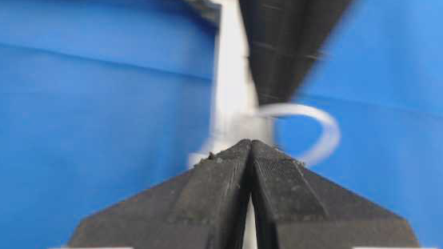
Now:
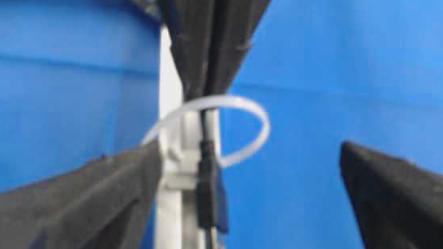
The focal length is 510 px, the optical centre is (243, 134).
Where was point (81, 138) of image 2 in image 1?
[137, 139]
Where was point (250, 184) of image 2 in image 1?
hidden
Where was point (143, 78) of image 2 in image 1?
[196, 84]
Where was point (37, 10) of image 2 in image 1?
[99, 11]
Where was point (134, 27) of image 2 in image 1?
[192, 33]
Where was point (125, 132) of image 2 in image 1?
[181, 135]
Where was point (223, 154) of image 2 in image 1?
hidden
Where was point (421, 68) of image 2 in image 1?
out of view
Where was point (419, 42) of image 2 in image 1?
out of view
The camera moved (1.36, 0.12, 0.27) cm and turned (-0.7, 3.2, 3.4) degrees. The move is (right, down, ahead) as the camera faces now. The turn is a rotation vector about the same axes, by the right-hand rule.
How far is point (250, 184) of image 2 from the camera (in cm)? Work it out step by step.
In image 1: hidden, so can't triangulate
Estimated depth ≈ 27.0 cm
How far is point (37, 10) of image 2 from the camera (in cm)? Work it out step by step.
In image 1: (99, 11)
Lens distortion: small
Without the rotation = (99, 11) rotated by (0.7, -3.2, -3.4) degrees = (60, 12)
Disparity in x = 60 - 37 = 23 px
Pixels from centre = 60 - 243 = -183 px
Depth = (focal length · move right - pixels from centre · move ahead) / disparity = (510 · 1.36 - (-183) · 0.27) / 23 = (693.6 - (-49.41)) / 23 = 743.01 / 23 = 32.3 cm
